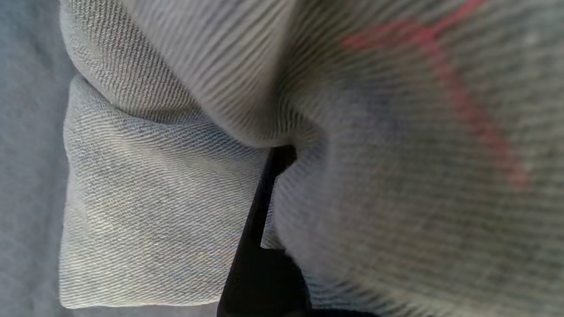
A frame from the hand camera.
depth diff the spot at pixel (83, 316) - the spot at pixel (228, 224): 0.026m
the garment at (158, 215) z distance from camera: 0.132m
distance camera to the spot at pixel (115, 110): 0.123m
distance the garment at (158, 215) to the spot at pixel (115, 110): 0.043m
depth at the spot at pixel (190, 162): 0.131m
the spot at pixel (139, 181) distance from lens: 0.129m
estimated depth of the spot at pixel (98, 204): 0.128m
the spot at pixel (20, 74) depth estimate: 0.132m
